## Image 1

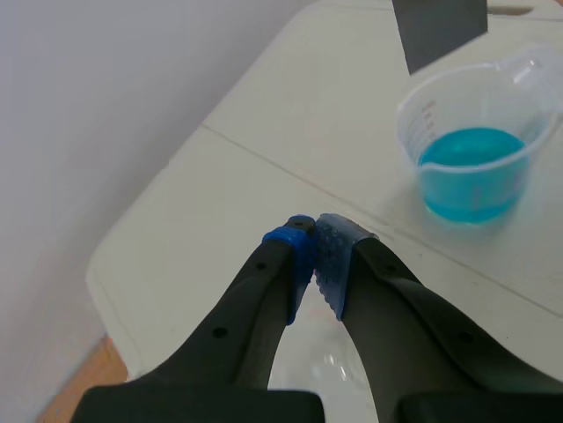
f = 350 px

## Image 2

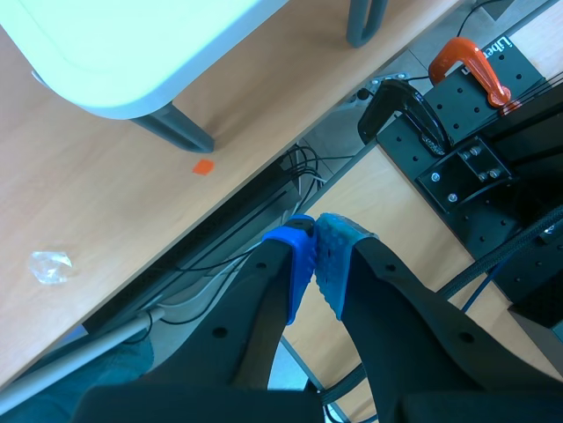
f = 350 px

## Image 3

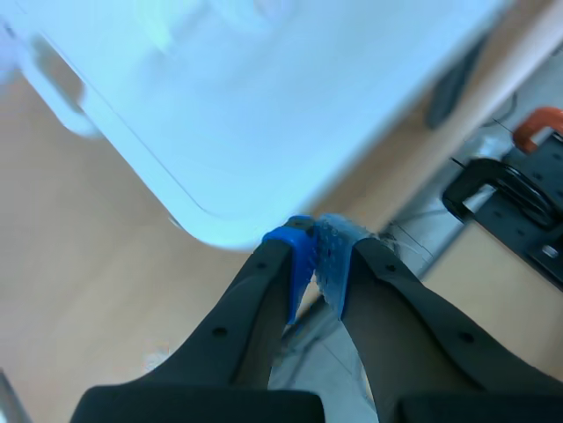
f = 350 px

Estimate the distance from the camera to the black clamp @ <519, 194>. 15.0 in
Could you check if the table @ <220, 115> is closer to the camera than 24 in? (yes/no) Yes
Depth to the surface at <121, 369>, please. 20.1 in
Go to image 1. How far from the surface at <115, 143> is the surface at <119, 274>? 10.9 in
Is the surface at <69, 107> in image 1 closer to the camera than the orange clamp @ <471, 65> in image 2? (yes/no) No
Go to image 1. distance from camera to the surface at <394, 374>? 3.3 in
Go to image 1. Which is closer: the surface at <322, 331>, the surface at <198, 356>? The surface at <198, 356>
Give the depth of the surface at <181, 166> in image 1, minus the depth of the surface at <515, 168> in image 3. 4.9 in
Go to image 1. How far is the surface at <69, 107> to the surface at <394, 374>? 24.4 in
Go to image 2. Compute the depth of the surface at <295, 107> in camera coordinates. 17.2 in
